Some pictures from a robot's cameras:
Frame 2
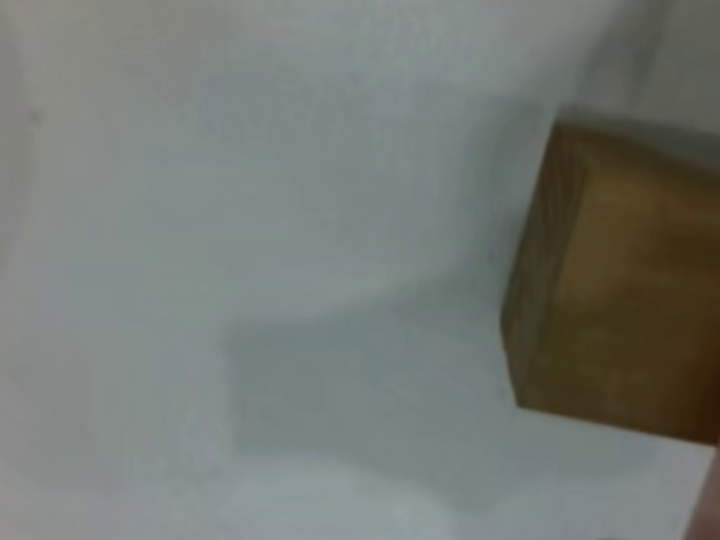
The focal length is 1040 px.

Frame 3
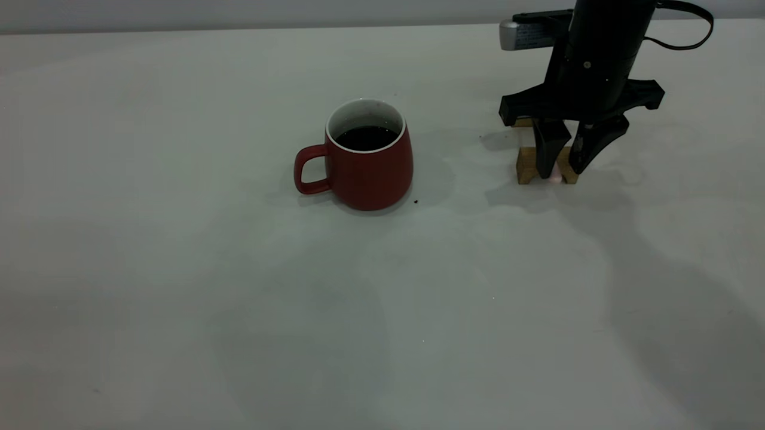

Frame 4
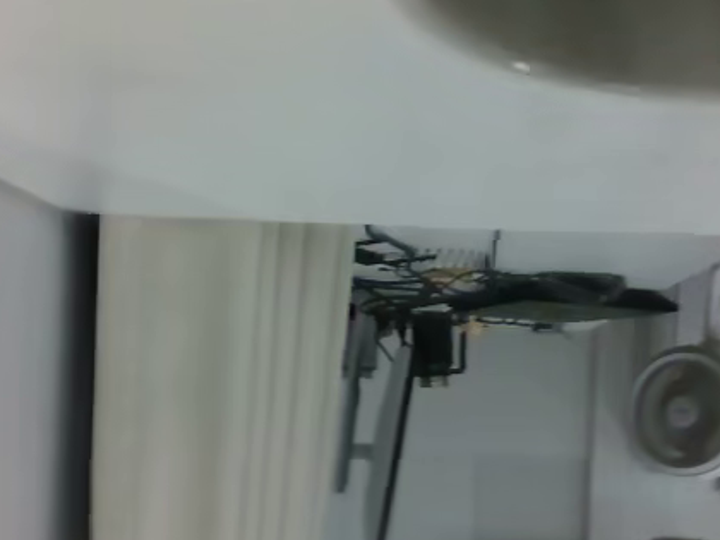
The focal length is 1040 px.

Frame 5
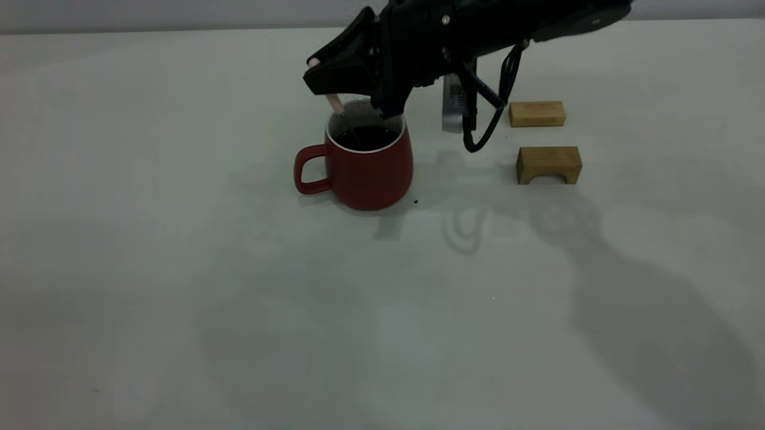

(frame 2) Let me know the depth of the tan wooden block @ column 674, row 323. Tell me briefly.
Depth: 13.1 cm.
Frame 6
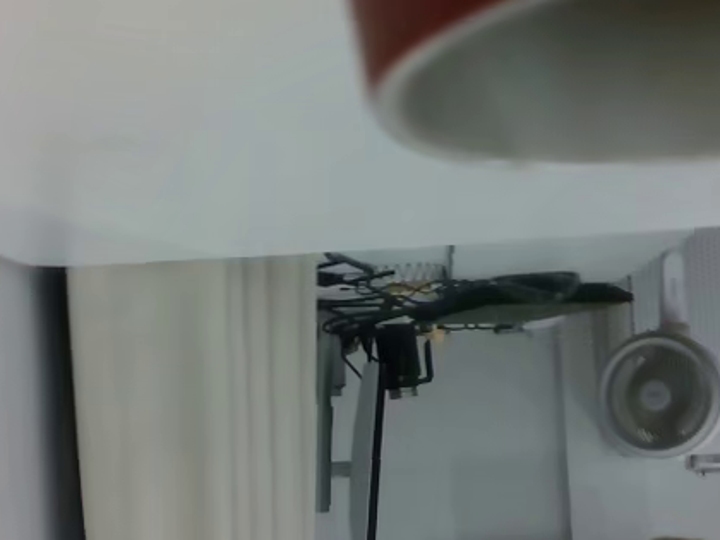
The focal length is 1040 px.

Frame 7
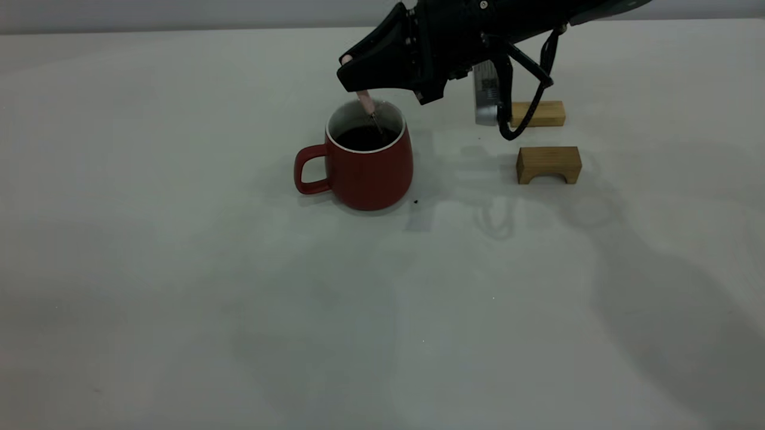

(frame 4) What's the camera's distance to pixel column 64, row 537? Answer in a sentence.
It's about 77.9 cm away.
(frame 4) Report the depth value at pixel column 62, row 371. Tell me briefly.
Close to 74.7 cm.
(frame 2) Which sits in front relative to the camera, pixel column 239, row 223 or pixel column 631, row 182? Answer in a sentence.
Pixel column 631, row 182 is nearer the lens.
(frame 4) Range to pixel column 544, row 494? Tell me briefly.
Somewhere near 237.9 cm.
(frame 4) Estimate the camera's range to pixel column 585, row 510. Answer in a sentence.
Pixel column 585, row 510 sits about 235.5 cm away.
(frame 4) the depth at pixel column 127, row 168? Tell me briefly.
Looks like 57.6 cm.
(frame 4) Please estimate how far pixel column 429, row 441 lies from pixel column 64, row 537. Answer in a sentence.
I'd say 171.1 cm.
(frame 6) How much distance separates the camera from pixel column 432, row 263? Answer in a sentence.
It's roughly 141.9 cm from the lens.
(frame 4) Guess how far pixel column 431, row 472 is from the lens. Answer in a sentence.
It's roughly 242.3 cm from the lens.
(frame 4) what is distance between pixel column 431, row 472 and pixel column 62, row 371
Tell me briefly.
roughly 176.5 cm
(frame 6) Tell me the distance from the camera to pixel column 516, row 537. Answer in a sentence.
I'd say 240.0 cm.
